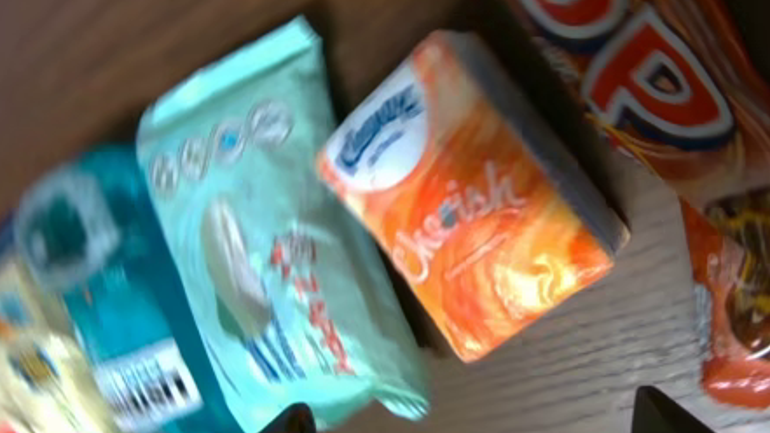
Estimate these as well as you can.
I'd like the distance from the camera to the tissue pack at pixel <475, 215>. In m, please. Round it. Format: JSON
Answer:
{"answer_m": 0.14}
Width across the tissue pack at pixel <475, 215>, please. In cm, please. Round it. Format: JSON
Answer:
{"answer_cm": 7}
